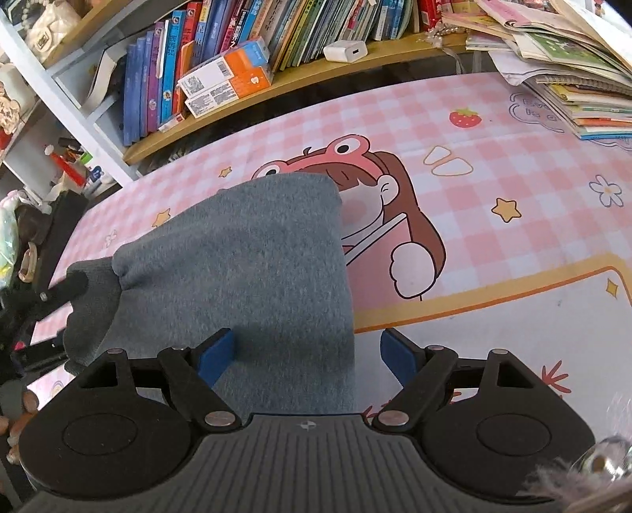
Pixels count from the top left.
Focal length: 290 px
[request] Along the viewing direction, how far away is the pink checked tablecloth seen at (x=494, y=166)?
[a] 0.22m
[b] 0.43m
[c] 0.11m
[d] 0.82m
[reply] a
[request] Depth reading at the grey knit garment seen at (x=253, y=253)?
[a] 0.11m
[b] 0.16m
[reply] b
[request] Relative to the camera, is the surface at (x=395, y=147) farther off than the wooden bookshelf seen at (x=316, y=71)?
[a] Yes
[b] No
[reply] b
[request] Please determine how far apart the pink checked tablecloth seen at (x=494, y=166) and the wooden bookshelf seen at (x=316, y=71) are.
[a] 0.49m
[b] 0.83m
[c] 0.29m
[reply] c
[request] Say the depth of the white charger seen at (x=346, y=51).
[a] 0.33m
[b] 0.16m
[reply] a
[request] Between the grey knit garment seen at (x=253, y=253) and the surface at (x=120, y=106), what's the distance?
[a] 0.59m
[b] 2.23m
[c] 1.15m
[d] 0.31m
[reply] a
